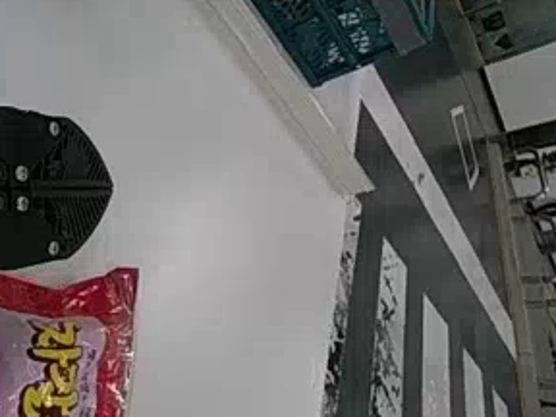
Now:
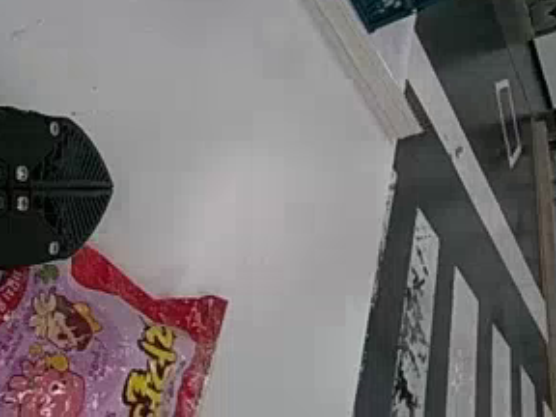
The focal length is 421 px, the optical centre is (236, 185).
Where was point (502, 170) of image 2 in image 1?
[463, 192]
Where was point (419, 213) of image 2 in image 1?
[385, 242]
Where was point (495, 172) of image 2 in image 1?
[455, 194]
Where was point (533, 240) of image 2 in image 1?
[496, 259]
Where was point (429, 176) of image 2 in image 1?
[393, 204]
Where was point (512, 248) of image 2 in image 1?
[477, 269]
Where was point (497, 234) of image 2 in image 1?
[462, 257]
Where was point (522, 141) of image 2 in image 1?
[479, 164]
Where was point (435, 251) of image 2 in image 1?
[403, 280]
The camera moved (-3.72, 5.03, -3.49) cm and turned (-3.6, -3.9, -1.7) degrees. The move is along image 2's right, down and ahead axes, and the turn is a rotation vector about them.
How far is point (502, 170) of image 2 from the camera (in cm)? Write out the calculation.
Same point in image 1: (463, 192)
Lens distortion: small
Without the rotation = (463, 192) rotated by (3.6, 3.9, 1.7) degrees = (502, 173)
Disparity in y = 173 - 170 = 3 px, too small to triangulate
Depth by eye ~ 480.8 cm
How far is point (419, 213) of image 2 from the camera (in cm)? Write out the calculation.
Same point in image 1: (385, 242)
Lens distortion: small
Without the rotation = (385, 242) rotated by (3.6, 3.9, 1.7) degrees = (416, 221)
Disparity in y = 221 - 213 = 8 px, too small to triangulate
Depth by eye ~ 268.5 cm
